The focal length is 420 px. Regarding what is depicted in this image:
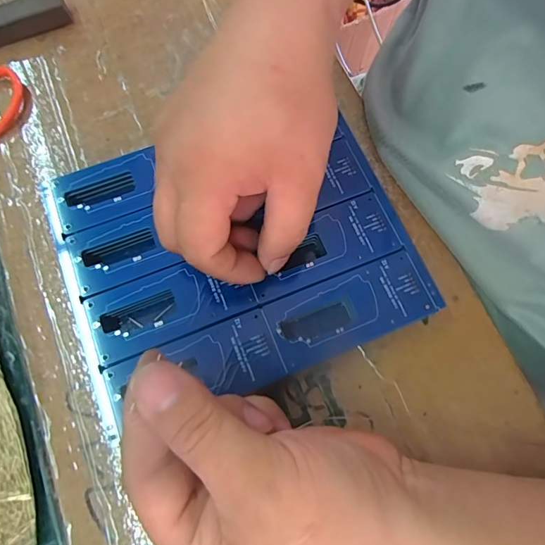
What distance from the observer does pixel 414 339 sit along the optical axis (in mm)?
245

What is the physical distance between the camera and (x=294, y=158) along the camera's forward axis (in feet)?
0.592

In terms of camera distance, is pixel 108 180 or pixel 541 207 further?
pixel 108 180

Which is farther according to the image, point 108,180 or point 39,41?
point 39,41

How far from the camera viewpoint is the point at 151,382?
15.2 centimetres

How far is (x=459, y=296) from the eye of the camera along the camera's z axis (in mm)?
253

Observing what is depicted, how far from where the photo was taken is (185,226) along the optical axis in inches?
7.31

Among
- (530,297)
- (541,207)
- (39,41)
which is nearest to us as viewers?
(541,207)

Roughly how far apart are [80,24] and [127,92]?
7.5 centimetres

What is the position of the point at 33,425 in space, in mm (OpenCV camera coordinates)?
(-134, 86, 236)

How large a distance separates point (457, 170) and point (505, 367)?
0.116 metres

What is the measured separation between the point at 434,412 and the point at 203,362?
0.132 meters

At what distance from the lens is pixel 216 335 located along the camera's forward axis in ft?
0.752

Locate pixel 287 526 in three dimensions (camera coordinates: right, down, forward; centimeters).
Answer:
(0.5, 8.1, 13.3)

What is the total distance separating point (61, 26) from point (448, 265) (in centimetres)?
32.8

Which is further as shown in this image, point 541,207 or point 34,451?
point 34,451

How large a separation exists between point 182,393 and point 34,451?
13.7cm

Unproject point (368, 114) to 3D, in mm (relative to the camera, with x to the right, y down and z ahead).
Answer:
(68, -112, 295)

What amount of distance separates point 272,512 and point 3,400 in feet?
0.583

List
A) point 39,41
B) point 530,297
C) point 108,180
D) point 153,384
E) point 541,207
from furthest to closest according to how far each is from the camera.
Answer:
point 39,41 → point 108,180 → point 530,297 → point 541,207 → point 153,384

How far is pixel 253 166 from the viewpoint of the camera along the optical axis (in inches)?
6.93

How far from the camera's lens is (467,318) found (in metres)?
0.248

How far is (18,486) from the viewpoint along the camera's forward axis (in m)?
0.218
